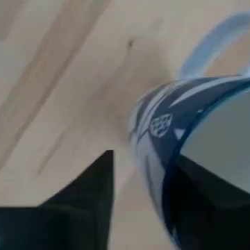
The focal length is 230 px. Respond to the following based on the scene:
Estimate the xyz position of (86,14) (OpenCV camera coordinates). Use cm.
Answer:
(-2.7, -7.8, 15.7)

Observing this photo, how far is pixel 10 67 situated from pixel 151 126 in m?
0.112

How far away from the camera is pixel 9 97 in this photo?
0.158 metres

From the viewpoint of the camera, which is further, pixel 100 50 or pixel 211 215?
pixel 100 50

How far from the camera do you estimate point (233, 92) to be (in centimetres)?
8.3

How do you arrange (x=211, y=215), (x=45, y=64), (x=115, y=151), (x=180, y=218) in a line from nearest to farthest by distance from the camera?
(x=211, y=215), (x=180, y=218), (x=45, y=64), (x=115, y=151)

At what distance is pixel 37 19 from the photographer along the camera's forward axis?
150mm

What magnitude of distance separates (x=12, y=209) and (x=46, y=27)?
14.8 centimetres

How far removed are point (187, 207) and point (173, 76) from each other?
123 millimetres

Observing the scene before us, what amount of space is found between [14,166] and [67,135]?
0.047 metres

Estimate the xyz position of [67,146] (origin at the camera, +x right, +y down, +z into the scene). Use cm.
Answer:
(-4.6, 1.7, 17.5)

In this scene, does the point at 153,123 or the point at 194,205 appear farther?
the point at 153,123

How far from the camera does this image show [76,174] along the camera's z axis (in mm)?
182

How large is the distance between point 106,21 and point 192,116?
111mm

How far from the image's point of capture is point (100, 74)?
0.168 metres

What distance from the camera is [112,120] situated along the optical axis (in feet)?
0.584

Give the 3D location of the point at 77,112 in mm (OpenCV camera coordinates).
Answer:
(-37, -9, 171)

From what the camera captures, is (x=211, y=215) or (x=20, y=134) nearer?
(x=211, y=215)

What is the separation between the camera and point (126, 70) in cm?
17.2

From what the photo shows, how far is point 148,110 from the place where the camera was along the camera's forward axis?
126 mm

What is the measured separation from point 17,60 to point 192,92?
0.122 m

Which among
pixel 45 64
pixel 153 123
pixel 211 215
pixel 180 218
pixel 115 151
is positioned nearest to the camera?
pixel 211 215

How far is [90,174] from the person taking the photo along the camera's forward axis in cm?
7.7
